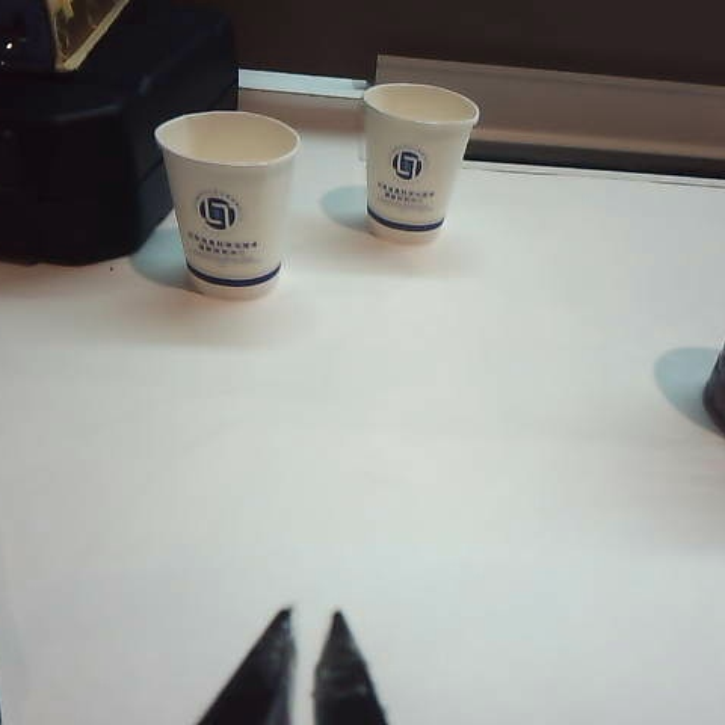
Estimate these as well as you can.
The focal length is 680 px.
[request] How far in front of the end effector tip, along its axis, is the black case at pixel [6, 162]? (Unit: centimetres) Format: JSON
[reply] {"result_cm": 30.7}
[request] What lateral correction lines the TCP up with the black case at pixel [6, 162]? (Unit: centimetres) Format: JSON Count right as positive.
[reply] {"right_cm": -19.1}
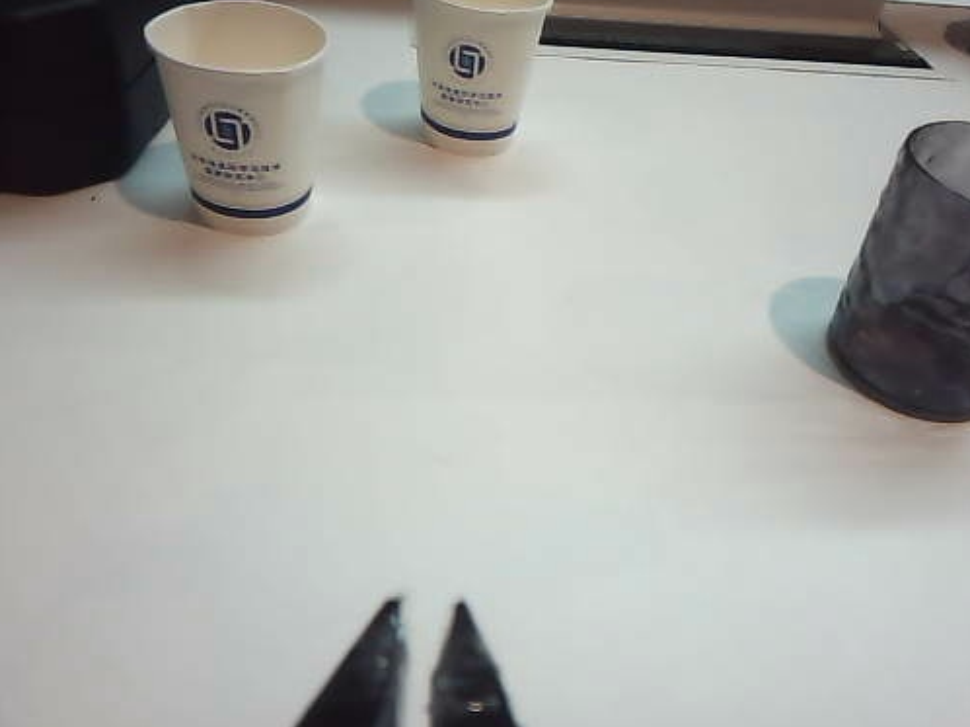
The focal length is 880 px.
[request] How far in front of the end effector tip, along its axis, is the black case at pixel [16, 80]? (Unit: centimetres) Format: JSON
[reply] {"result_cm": 30.5}
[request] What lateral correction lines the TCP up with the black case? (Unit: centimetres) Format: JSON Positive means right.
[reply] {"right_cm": -20.4}
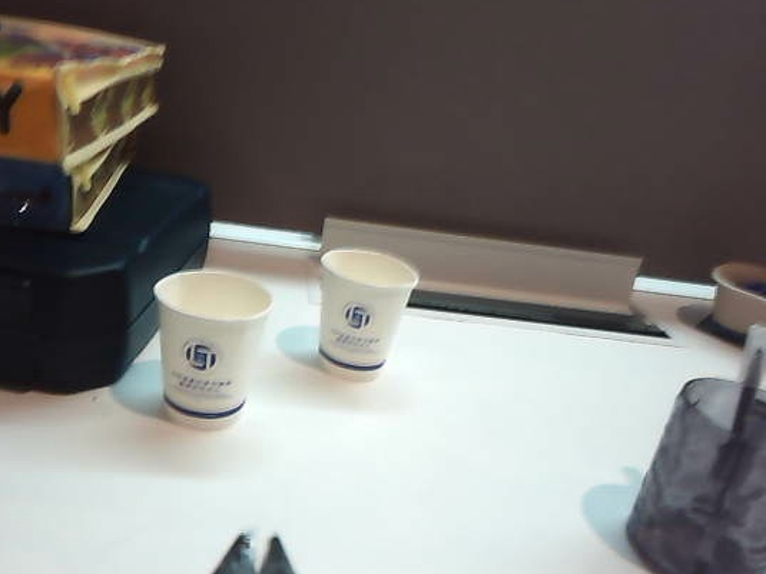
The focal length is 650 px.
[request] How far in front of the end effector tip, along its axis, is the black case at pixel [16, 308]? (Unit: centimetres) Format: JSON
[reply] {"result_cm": 28.7}
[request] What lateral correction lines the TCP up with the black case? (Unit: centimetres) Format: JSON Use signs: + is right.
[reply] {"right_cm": -18.3}
